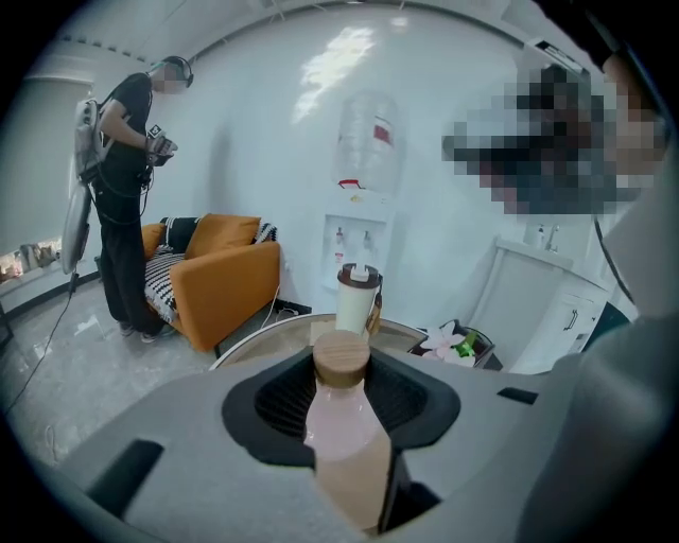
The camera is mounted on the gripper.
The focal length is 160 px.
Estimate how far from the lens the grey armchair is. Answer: No grey armchair in view, so I can't say.
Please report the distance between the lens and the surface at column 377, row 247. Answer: That's 632 mm.
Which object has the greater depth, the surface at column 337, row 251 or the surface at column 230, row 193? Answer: The more distant is the surface at column 230, row 193.
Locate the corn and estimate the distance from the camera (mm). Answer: I can't tell, because I don't see any corn.
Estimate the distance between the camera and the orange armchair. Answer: About 578 mm from the camera.
